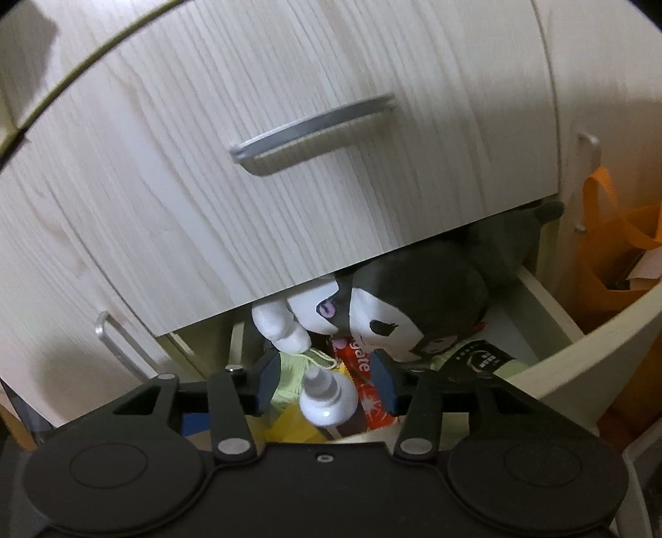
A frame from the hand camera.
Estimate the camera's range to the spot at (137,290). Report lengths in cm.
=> 20.0 centimeters
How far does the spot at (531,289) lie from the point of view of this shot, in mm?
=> 237 millimeters
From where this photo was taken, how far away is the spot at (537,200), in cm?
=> 20.9 centimeters
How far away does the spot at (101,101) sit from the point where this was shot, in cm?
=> 12.2 centimeters
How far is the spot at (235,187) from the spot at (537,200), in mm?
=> 238 millimeters
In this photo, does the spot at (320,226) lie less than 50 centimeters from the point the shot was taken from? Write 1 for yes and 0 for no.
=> 1
